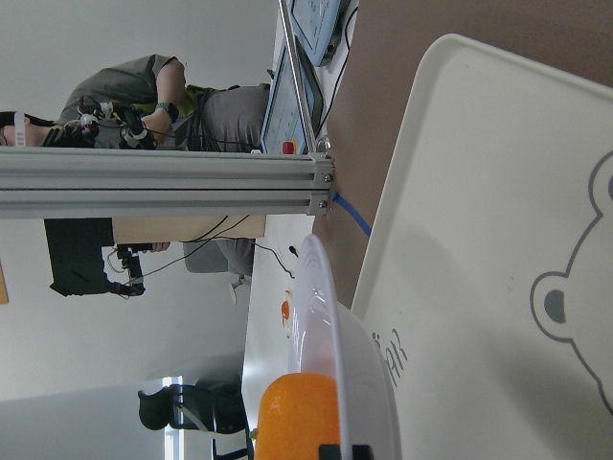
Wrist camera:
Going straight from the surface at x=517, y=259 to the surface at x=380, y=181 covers 7 in.
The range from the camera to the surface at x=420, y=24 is 13 in.
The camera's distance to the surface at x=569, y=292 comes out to 9 in.
